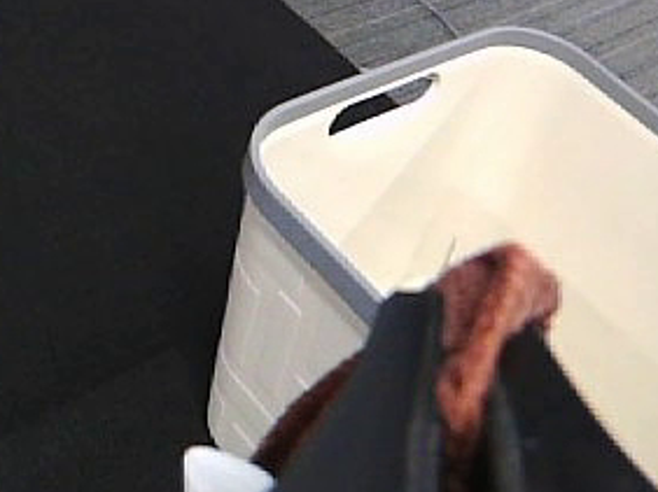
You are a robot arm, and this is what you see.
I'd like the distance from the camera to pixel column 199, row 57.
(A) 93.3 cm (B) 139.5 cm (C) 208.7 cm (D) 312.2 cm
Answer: (A)
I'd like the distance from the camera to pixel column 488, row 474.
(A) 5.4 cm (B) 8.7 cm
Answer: (B)
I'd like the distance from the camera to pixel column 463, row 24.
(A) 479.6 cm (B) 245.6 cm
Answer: (B)
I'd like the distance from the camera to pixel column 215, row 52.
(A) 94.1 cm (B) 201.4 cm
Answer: (A)
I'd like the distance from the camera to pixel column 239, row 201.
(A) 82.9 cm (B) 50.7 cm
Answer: (A)
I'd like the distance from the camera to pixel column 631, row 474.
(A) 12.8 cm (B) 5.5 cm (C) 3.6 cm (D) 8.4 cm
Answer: (D)
